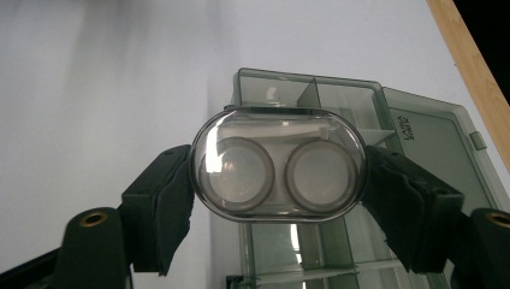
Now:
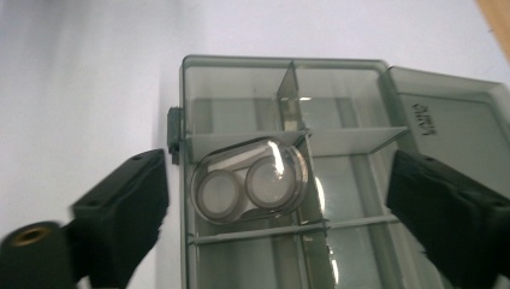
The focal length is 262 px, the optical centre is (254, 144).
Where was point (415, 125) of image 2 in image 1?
[400, 132]
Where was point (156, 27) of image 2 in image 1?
[202, 42]
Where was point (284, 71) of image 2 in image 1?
[306, 85]
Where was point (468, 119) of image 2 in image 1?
[437, 131]
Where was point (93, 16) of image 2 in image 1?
[152, 30]
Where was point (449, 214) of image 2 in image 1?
on the gripper
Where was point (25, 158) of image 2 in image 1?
[108, 137]
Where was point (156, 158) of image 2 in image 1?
on the gripper
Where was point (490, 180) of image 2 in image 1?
[451, 176]
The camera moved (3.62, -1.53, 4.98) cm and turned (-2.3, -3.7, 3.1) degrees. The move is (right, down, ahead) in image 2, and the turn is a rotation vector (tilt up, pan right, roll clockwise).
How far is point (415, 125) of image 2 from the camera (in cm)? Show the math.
In image 1: (400, 132)
Lens distortion: small
With the camera's turn undone = (400, 132) rotated by (2.3, 3.7, -3.1) degrees = (422, 112)
Disparity in y = 112 - 125 = -13 px
Pixels from centre = 112 - 144 = -32 px
Depth = (focal length × move down - pixels from centre × move ahead) / disparity = (262 × (-1.53) - (-32) × 4.98) / (-13) = (-400.86 - (-159.36)) / (-13) = -241.5 / (-13) = 18.6 cm
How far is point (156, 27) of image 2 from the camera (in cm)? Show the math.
In image 1: (202, 42)
Lens distortion: small
With the camera's turn undone = (202, 42) rotated by (2.3, 3.7, -3.1) degrees = (213, 33)
Disparity in x = 213 - 156 = 57 px
Pixels from centre = 213 - 254 = -41 px
Depth = (focal length × move right - pixels from centre × move ahead) / disparity = (262 × 3.62 - (-41) × 4.98) / 57 = (948.44 - (-204.18)) / 57 = 1152.62 / 57 = 20.2 cm
